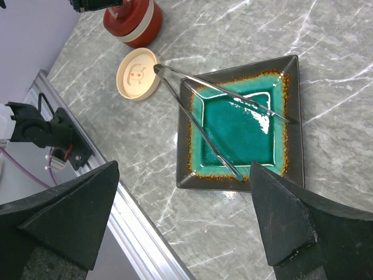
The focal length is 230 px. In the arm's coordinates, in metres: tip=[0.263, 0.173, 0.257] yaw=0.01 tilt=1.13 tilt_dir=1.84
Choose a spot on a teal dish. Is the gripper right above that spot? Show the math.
Teal dish: at (291, 87)
Where the gripper would land: (264, 176)
Error right in the image: about 0.052 m
Error up in the image: about 0.128 m
Image right, in the arm's axes = (cos(yaw), sin(yaw)) = (cos(0.01), sin(0.01)) = (1.000, 0.010)
Image up, in the arm's axes = (-sin(yaw), cos(yaw)) = (-0.010, 1.000)
Move = error right * image right + error up * image up = 0.052 * (1.000, 0.010) + 0.128 * (-0.010, 1.000) = (0.051, 0.129) m
Goal = tip + move = (0.263, 0.173) + (0.051, 0.129) = (0.314, 0.302) m
Length of the move = sqrt(0.051^2 + 0.129^2) = 0.139 m
Lined up (within 0.02 m)? 0.139 >= 0.02, so no
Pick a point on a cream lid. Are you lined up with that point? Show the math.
Cream lid: at (138, 73)
Where the gripper would land: (264, 176)
Error right in the image: about -0.261 m
Error up in the image: about 0.233 m
Image right, in the arm's axes = (cos(yaw), sin(yaw)) = (cos(0.01), sin(0.01)) = (1.000, 0.010)
Image up, in the arm's axes = (-sin(yaw), cos(yaw)) = (-0.010, 1.000)
Move = error right * image right + error up * image up = -0.261 * (1.000, 0.010) + 0.233 * (-0.010, 1.000) = (-0.263, 0.230) m
Goal = tip + move = (0.263, 0.173) + (-0.263, 0.230) = (0.000, 0.403) m
Length of the move = sqrt((-0.263)^2 + 0.230^2) = 0.349 m
Lined up (within 0.02 m)? 0.349 >= 0.02, so no
